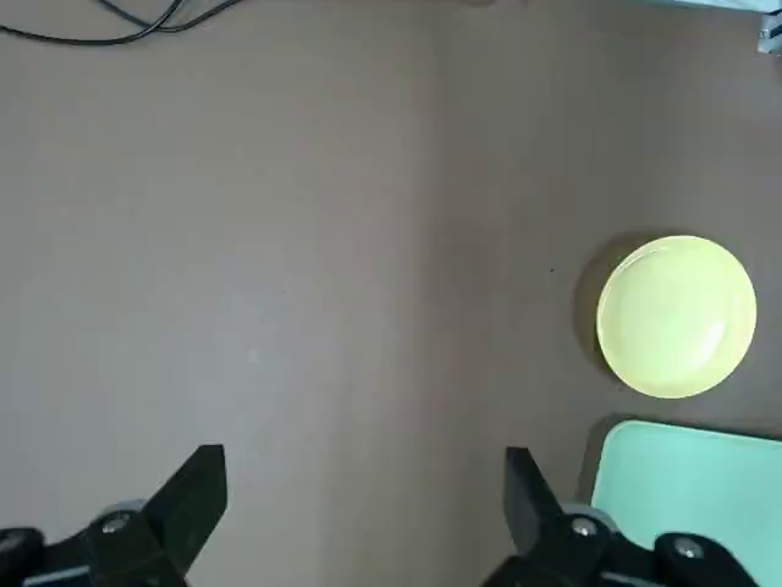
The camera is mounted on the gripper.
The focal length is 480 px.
<question>0.4 metres of clearance, enough for the yellow plate? Answer yes or no.</question>
<answer>Yes.</answer>
<question>Give an estimate of the distance between the yellow plate at x=677, y=306 and the green tray at x=666, y=477. Answer in metres.</question>
<answer>0.207 metres.</answer>
<question>Need depth of the green tray from the camera. Answer in metres.</question>
<answer>0.564 metres.</answer>
<question>The yellow plate — depth (metres)?</question>
<answer>0.543 metres.</answer>
